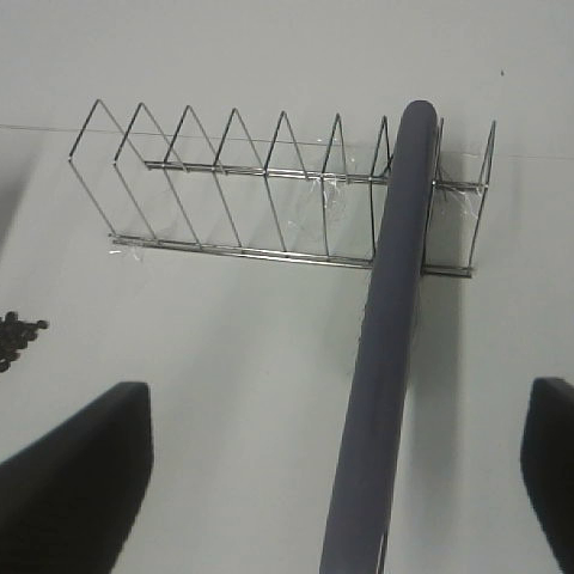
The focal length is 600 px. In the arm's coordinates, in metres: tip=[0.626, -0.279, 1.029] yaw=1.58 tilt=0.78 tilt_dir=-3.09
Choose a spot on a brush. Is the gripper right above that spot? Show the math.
Brush: pixel (396, 264)
Going straight down, the gripper lands at: (343, 487)
Offset right in the picture: about 0.033 m
Offset up in the picture: about 0.129 m
Picture right, in the arm's axes = (cos(yaw), sin(yaw)) = (cos(1.58), sin(1.58)) = (-0.009, 1.000)
Picture up, in the arm's axes = (-sin(yaw), cos(yaw)) = (-1.000, -0.009)
Move = offset right * picture right + offset up * picture up = 0.033 * (-0.009, 1.000) + 0.129 * (-1.000, -0.009) = (-0.129, 0.032) m
Goal = tip + move = (0.626, -0.279) + (-0.129, 0.032) = (0.497, -0.247) m
Length of the move = sqrt((-0.129)^2 + 0.032^2) = 0.133 m
Lined up (within 0.02 m)? 0.133 >= 0.02, so no
